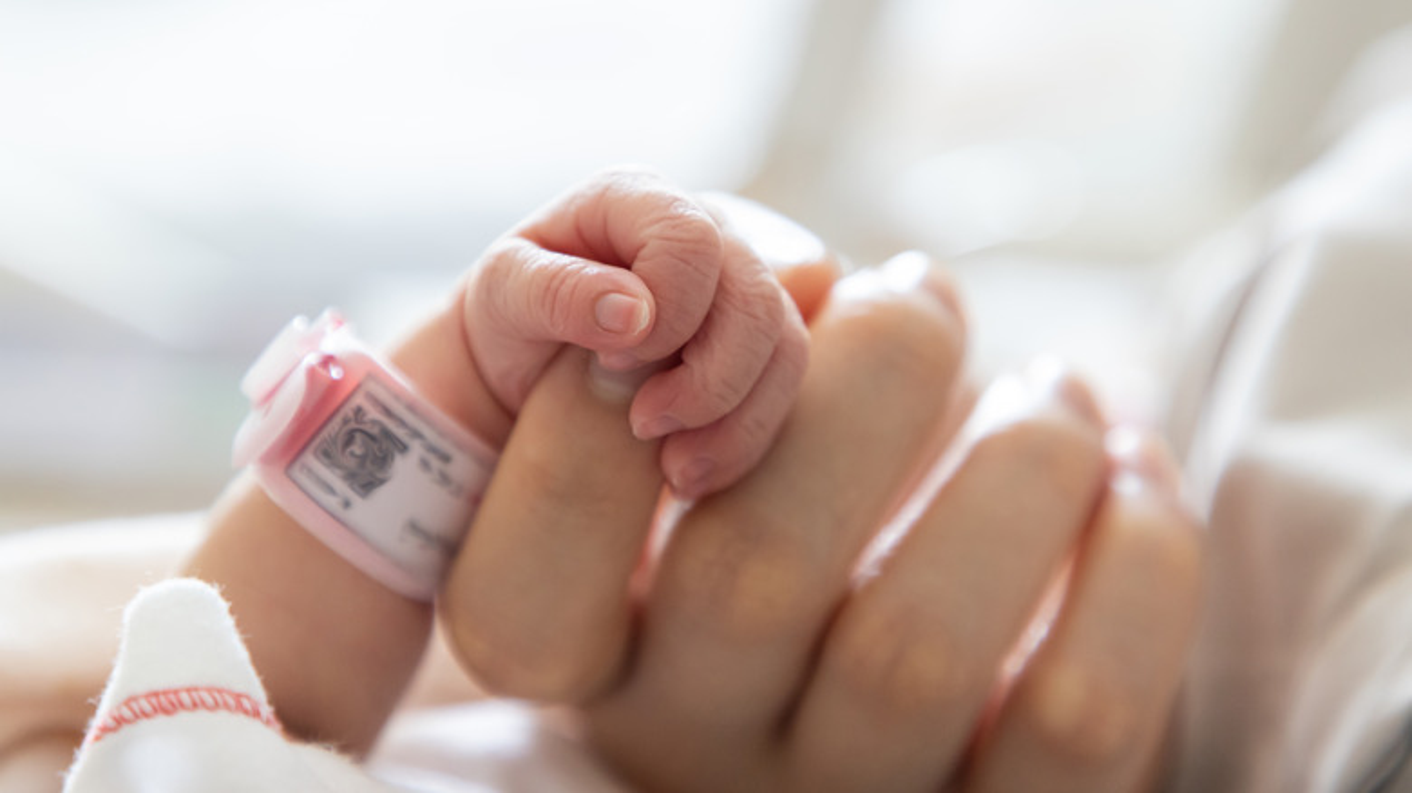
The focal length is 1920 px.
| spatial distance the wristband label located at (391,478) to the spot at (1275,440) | 137 millimeters. |
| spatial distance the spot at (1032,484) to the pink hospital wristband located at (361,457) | 97 millimeters. |
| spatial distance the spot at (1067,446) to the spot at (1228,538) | 37 millimeters. |
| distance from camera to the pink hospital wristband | 268 millimeters. |
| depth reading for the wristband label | 270 millimeters. |
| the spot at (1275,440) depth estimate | 300 millimeters. |
